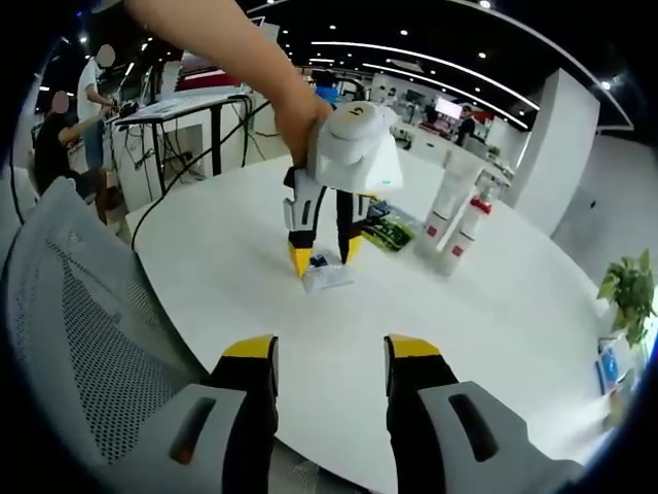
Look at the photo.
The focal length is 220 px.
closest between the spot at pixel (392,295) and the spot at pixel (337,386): the spot at pixel (337,386)
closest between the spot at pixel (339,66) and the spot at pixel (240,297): the spot at pixel (240,297)
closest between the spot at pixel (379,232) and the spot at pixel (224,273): the spot at pixel (224,273)
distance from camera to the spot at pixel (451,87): 155in
